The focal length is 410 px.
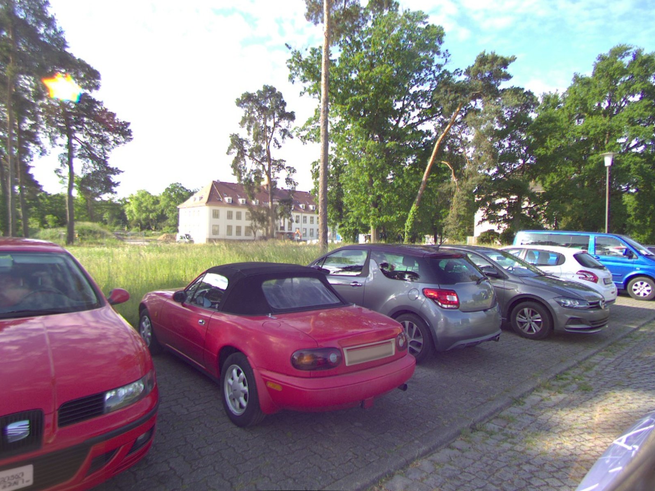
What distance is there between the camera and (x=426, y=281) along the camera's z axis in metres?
5.19

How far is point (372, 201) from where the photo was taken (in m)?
46.3

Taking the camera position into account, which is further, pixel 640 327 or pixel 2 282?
pixel 640 327

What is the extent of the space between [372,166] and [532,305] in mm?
42309

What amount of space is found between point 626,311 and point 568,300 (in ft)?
14.6

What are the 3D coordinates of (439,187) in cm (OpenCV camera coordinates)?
(1154, -580, 4314)

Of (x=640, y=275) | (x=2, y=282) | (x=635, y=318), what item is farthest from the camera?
(x=640, y=275)

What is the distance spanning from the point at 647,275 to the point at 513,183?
127 feet

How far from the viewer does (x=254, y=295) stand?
485 centimetres

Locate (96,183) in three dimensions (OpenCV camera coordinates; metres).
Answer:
(-25.26, -6.50, 42.76)

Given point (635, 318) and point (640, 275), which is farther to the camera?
point (640, 275)

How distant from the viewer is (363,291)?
5821mm

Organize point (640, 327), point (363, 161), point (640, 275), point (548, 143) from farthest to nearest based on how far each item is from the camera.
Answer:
point (548, 143) → point (363, 161) → point (640, 275) → point (640, 327)

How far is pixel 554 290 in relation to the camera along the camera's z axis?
6771mm

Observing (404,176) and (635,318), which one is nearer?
(635,318)

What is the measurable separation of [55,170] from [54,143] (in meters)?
6.03

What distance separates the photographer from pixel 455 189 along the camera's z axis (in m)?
42.4

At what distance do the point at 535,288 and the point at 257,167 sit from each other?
5189 centimetres

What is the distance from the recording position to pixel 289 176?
5609 cm

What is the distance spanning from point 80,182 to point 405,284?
44986mm

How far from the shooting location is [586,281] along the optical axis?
751 cm

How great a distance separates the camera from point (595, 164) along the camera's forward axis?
54.9 meters

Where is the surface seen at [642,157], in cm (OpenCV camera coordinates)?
(3625, -980, 4936)
